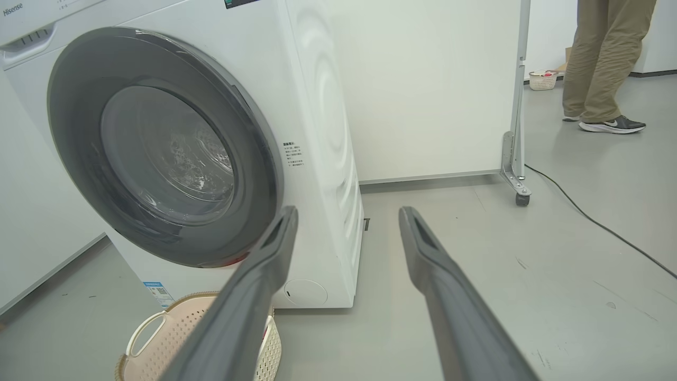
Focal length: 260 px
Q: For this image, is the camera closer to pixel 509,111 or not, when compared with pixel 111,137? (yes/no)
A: no
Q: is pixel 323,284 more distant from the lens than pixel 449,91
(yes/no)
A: no
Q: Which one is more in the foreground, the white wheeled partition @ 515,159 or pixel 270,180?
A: pixel 270,180
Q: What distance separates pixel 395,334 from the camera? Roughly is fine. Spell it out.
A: twenty-two inches
